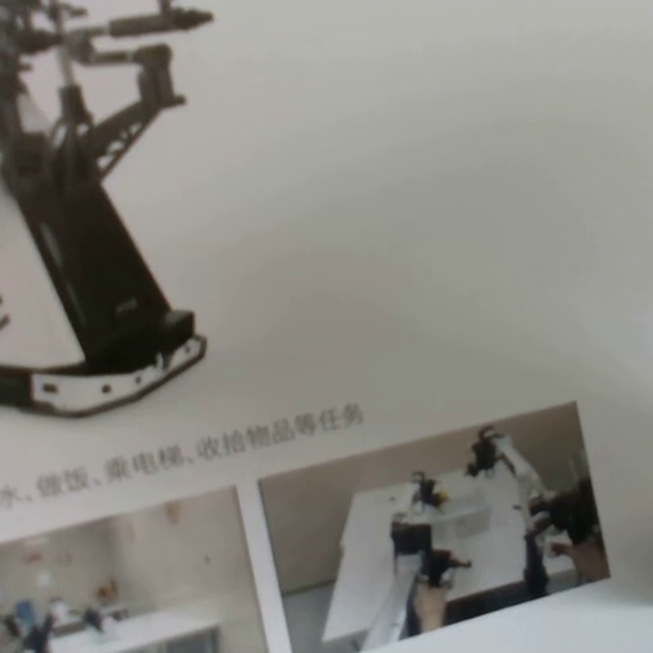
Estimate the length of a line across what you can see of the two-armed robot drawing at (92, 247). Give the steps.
Real size ≈ 5.2 cm
Opposite edges: (92, 24), (92, 412)
Size in the image = 412 - 24 = 388 px
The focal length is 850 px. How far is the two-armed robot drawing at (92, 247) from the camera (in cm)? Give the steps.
Distance = focal length · real size / size in the image = 850 · 5.2 / 388 = 11.4 cm
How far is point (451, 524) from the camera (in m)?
0.125
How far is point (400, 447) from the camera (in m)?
0.125
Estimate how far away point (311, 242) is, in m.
0.123
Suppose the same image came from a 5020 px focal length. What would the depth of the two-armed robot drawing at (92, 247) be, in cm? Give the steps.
Distance = focal length · real size / size in the image = 5020 · 5.2 / 388 = 67.3 cm
